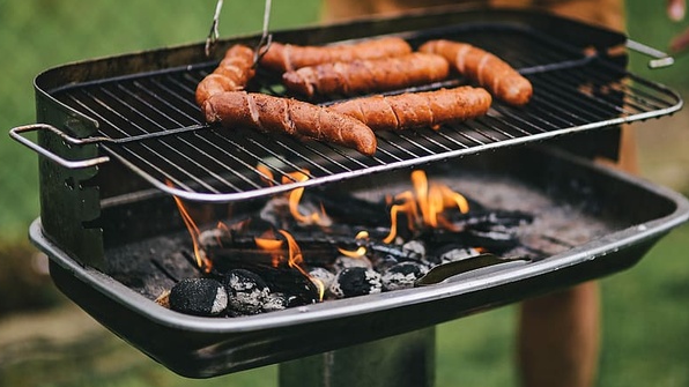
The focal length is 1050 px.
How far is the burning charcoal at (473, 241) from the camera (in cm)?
257.2
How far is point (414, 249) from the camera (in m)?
2.518
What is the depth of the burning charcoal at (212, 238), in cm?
254.3
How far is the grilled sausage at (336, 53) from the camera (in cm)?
263.1
